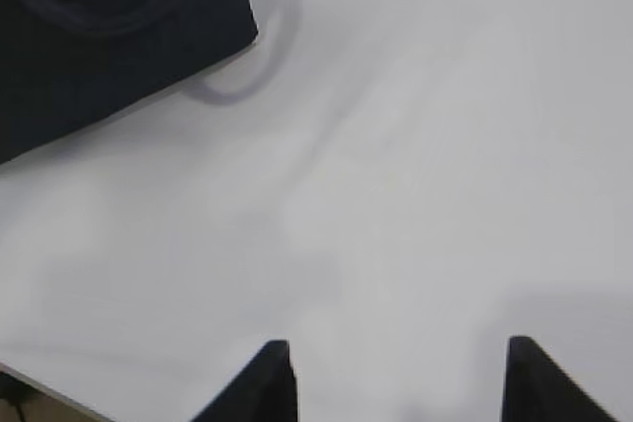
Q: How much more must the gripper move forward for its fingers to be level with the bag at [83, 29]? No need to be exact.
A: 0.31 metres.
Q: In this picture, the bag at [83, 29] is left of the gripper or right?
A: Left.
